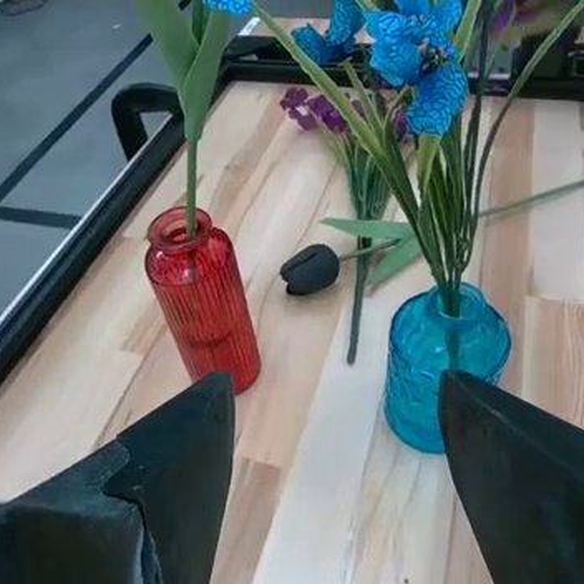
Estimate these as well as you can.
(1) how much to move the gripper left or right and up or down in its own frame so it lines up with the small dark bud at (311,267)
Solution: right: 0.7 cm / down: 5.9 cm
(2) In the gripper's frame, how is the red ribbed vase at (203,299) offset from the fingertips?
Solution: left: 5.8 cm / down: 4.6 cm / forward: 18.8 cm
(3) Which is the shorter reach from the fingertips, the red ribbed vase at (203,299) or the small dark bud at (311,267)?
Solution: red ribbed vase
